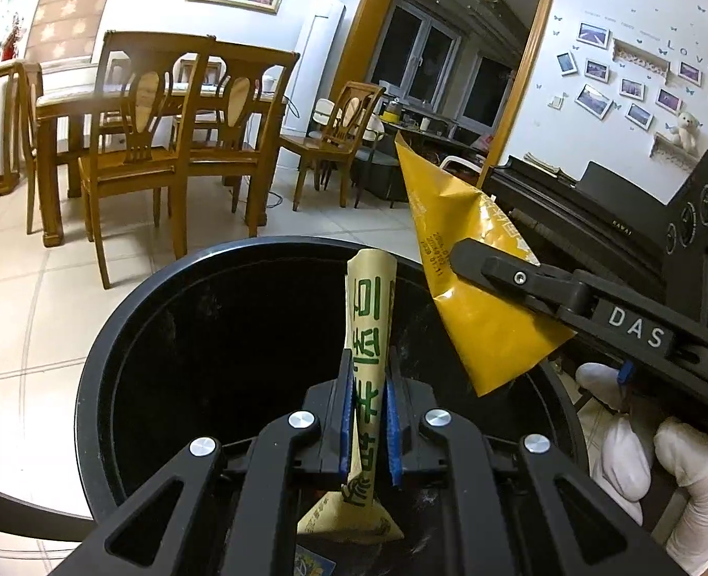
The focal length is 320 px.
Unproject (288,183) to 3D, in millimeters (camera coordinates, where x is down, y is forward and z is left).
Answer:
(-961, 2833, 610)

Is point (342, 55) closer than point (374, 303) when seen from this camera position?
No

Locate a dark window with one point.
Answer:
[427, 63]

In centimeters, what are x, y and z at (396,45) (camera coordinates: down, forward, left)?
(-318.9, 332.8, -53.2)

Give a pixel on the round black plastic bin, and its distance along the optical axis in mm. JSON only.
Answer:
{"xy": [115, 348], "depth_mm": 123}

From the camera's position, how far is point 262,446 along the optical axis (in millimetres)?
70

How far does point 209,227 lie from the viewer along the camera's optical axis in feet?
5.922

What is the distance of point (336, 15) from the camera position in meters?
2.374

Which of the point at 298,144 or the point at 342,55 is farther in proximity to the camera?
the point at 342,55

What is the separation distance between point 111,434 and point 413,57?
15.836ft

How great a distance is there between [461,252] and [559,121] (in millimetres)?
2062

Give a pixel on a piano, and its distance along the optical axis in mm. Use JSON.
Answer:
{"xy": [572, 223], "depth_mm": 1132}

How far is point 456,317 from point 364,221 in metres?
2.471

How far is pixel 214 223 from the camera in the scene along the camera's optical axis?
6.087ft

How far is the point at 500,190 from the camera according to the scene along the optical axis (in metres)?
1.434

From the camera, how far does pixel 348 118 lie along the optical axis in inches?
95.45

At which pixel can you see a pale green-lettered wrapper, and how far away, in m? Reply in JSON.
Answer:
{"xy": [369, 327], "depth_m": 0.107}

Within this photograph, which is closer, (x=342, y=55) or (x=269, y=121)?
(x=269, y=121)

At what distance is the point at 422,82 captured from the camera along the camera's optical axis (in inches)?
154.16

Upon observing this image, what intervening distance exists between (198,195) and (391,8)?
10.986 feet

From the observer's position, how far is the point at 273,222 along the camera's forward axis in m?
2.106
